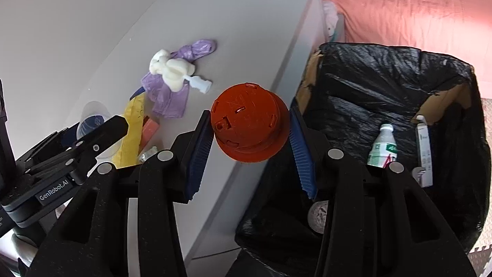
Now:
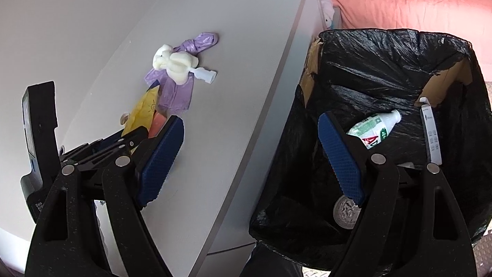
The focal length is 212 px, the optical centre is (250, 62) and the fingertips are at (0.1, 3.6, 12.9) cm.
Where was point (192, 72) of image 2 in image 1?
[188, 80]
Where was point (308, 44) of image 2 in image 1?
[308, 55]
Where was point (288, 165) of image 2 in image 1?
[277, 177]
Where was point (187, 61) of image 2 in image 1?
[184, 68]
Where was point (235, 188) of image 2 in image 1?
[225, 195]
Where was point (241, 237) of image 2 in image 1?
[227, 243]
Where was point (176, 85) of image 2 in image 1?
[171, 92]
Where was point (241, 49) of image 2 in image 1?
[238, 59]
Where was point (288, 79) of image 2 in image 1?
[284, 91]
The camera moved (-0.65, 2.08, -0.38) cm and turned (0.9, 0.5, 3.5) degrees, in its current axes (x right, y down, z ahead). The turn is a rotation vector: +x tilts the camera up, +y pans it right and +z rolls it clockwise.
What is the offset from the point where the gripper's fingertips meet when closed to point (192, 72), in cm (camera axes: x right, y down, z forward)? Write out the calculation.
Match in image 1: (188, 80)
Lens distortion: too large to triangulate
Depth by eye ≈ 29.3 cm
Right of the camera ≈ -8.3 cm
Down from the camera ≈ 1.4 cm
From the fingertips = (right, down, depth) - fingertips = (-8.3, 1.4, 29.3) - (0.1, 3.6, 12.9) = (-8.4, -2.2, 16.4) cm
Between the fingers? no
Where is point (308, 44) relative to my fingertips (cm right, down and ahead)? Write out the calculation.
Match in image 1: (308, 55)
Lens distortion: too large to triangulate
Depth by eye ≈ 36.5 cm
Right of the camera ≈ 10.2 cm
Down from the camera ≈ -3.2 cm
From the fingertips = (right, down, depth) - fingertips = (10.2, -3.2, 36.5) - (0.1, 3.6, 12.9) = (10.1, -6.8, 23.6) cm
Between the fingers? no
